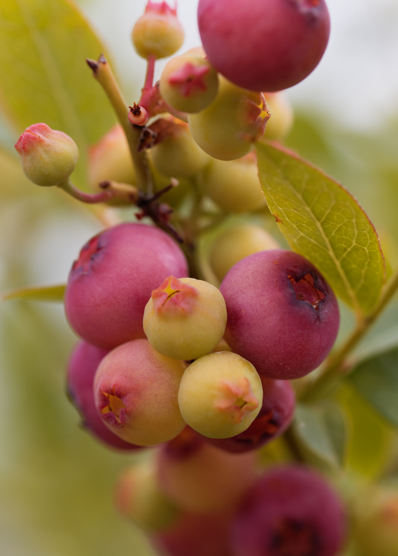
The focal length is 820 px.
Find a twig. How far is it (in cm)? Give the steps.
Location: (122, 114)
Edge pixels: (99, 56), (146, 189)
Size in the image = √((146 - 99)² + (189 - 56)²) = 141 px
Real size ≈ 1.4 cm
Distance from the camera = focal length × real size / size in the image = 820 × 1.4 / 141 = 8.1 cm
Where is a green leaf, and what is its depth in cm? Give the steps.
Location: (323, 224)
Edge pixels: (260, 142), (377, 300)
Size in the image = √((377 - 260)² + (300 - 142)²) = 197 px
Real size ≈ 2.0 cm
Distance from the camera = focal length × real size / size in the image = 820 × 2.0 / 197 = 8.3 cm
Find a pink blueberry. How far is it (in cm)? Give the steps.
Location: (280, 313)
Edge pixels: (255, 253), (305, 373)
Size in the image = √((305 - 255)² + (373 - 253)²) = 130 px
Real size ≈ 1.3 cm
Distance from the camera = focal length × real size / size in the image = 820 × 1.3 / 130 = 8.2 cm
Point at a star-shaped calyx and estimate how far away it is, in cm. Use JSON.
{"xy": [174, 297], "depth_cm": 7.6}
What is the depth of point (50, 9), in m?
0.11
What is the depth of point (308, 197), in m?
0.08
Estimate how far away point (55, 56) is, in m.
0.11
